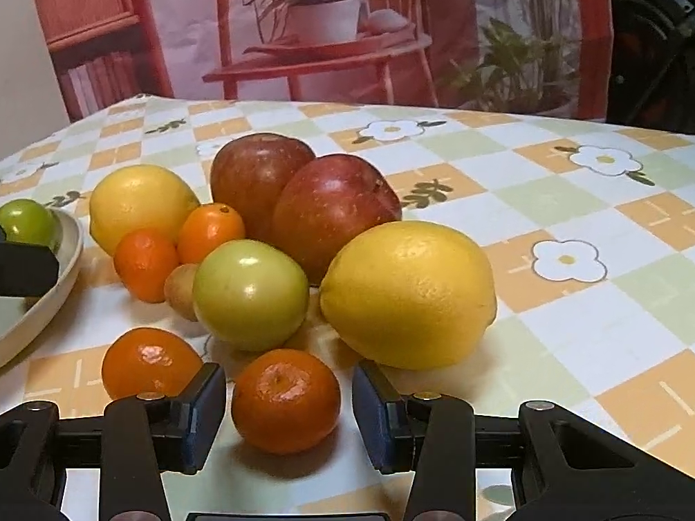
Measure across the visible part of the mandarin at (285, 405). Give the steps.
Physical size ≈ 3.4 cm
Opposite edges: (277, 455), (295, 349)
Size in pixels = √((295 - 277)² + (455 - 349)²) = 108 px
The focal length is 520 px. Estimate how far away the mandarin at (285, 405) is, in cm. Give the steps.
Depth = focal length × physical size / size in pixels = 520 × 3.4 / 108 = 16.4 cm
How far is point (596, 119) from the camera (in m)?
1.110
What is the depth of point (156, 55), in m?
0.886
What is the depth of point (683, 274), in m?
0.200
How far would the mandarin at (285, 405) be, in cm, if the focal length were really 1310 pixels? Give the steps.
Depth = focal length × physical size / size in pixels = 1310 × 3.4 / 108 = 41.2 cm
